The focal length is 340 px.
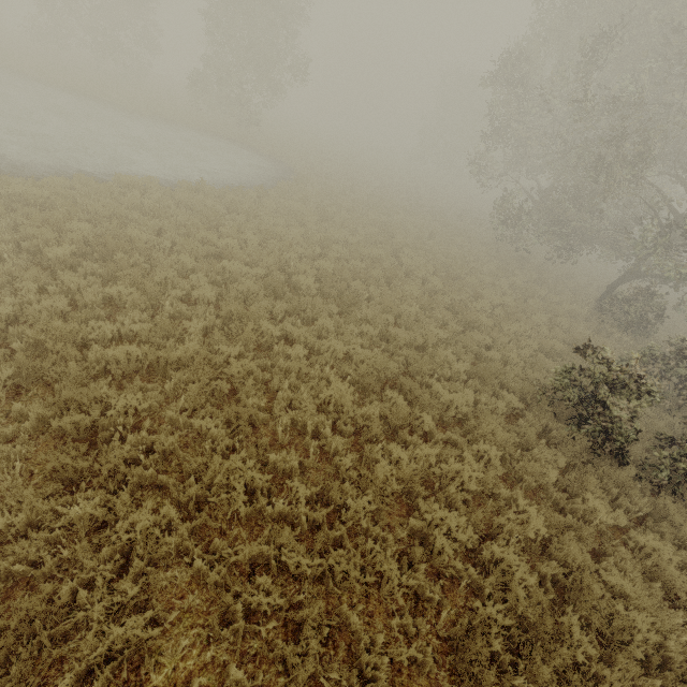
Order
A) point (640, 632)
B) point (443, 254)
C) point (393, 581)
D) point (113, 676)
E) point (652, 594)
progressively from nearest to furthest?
point (113, 676)
point (393, 581)
point (640, 632)
point (652, 594)
point (443, 254)

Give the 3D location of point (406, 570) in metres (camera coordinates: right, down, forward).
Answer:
(0.85, 3.06, 4.64)

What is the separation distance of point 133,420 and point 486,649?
555 cm

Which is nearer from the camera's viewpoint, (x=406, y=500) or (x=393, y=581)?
(x=393, y=581)

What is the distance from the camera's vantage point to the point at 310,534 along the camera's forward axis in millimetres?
4863

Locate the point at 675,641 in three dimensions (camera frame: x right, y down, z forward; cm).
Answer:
(489, 438, 505)

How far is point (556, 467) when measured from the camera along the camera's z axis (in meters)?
7.27

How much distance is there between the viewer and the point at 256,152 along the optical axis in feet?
84.2

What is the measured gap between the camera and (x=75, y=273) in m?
7.88

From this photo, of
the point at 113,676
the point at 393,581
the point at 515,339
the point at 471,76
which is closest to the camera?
the point at 113,676

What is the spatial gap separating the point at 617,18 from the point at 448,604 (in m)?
25.5

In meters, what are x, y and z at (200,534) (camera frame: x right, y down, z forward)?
(-1.86, 2.47, 4.46)

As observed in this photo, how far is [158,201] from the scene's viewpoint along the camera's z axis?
460 inches

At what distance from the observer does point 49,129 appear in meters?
15.8

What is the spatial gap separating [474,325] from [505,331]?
1216 millimetres

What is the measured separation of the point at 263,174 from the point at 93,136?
8504 mm

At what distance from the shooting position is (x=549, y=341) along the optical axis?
11.8 m

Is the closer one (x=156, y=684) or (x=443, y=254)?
(x=156, y=684)

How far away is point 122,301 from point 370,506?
649 centimetres

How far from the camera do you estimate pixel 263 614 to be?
4000 mm

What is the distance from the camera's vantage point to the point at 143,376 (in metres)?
6.17

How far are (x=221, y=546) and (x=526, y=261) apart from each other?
78.2 ft

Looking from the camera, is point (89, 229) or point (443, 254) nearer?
point (89, 229)
